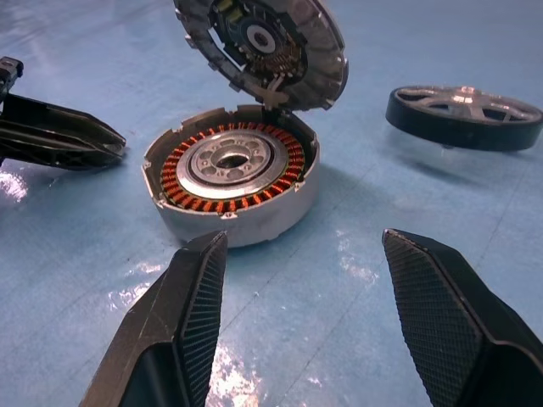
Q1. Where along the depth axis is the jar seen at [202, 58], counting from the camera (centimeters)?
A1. Not in frame

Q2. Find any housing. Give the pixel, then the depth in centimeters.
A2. [231, 181], 17.4 cm

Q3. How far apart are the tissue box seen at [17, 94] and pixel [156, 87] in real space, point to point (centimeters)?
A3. Not in view

